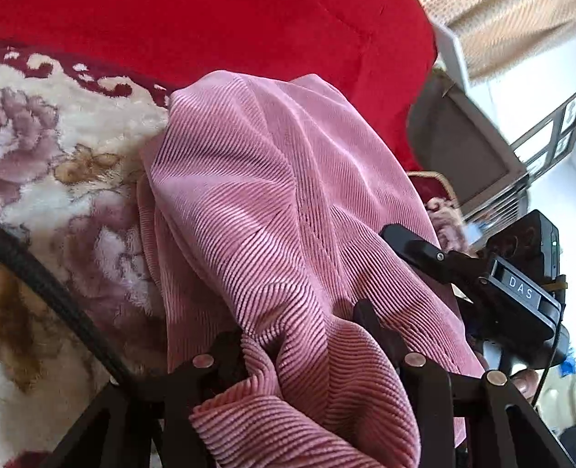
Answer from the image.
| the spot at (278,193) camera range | 13.1 centimeters |
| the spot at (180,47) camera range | 31.2 centimeters |
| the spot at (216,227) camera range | 10.9 centimeters |
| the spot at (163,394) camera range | 6.8 centimeters |
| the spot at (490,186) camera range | 75.3 centimeters |
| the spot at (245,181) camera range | 12.7 centimeters |
